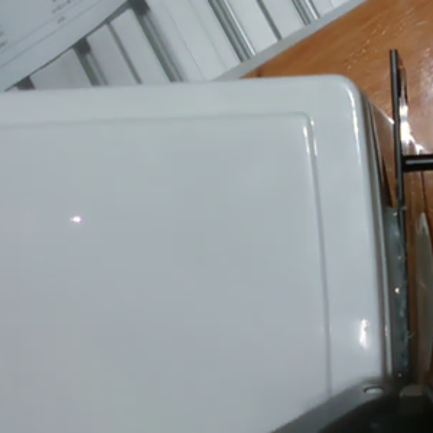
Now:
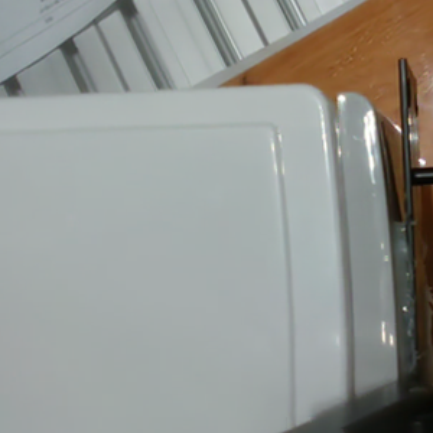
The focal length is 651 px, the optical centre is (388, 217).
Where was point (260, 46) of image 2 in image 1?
[273, 41]
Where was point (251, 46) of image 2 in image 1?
[265, 42]
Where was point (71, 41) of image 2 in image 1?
[84, 40]
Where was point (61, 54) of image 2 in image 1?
[74, 53]
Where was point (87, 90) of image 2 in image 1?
[101, 85]
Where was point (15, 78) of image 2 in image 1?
[28, 79]
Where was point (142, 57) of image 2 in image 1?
[155, 54]
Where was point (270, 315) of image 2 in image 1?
[321, 294]
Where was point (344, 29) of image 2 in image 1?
[356, 22]
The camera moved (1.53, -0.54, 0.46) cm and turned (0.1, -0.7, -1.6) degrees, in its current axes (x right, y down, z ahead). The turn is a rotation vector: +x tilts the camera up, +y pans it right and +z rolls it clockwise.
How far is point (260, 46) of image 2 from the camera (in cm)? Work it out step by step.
In image 1: (273, 41)
Lens distortion: small
Without the rotation = (273, 41) rotated by (-0.1, 0.7, 1.6) degrees = (286, 40)
Disparity in x = 286 − 260 = 26 px
Pixels from centre = 286 − 388 = -102 px
Depth = (focal length × move right − pixels from centre × move ahead) ÷ disparity = (651 × 1.53 − (-102) × 0.46) ÷ 26 = (996.03 − (-46.92)) ÷ 26 = 1042.95 ÷ 26 = 40.1 cm
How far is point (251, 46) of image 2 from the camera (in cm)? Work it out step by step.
In image 1: (265, 42)
Lens distortion: small
Without the rotation = (265, 42) rotated by (-0.1, 0.7, 1.6) degrees = (278, 40)
Disparity in x = 278 − 251 = 27 px
Pixels from centre = 278 − 388 = -110 px
Depth = (focal length × move right − pixels from centre × move ahead) ÷ disparity = (651 × 1.53 − (-110) × 0.46) ÷ 27 = (996.03 − (-50.6)) ÷ 27 = 1046.63 ÷ 27 = 38.8 cm
